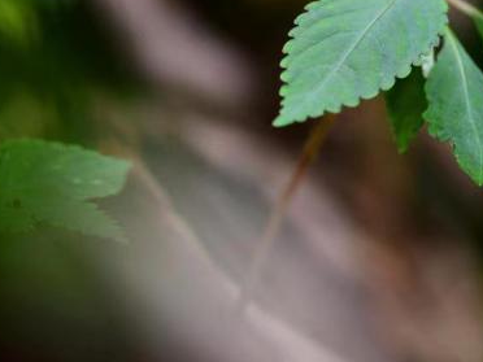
Query: camera to the pale blurred stem @ [282, 210] distance pls
(A) 19 inches
(B) 31 inches
Result: A
Query: From this vantage point, how far off is pixel [439, 105]?
(A) 9 inches
(B) 16 inches
Result: B
Query: please estimate depth for pixel [475, 127]
(A) 54 inches
(B) 16 inches
(C) 8 inches
(D) 29 inches
Result: B
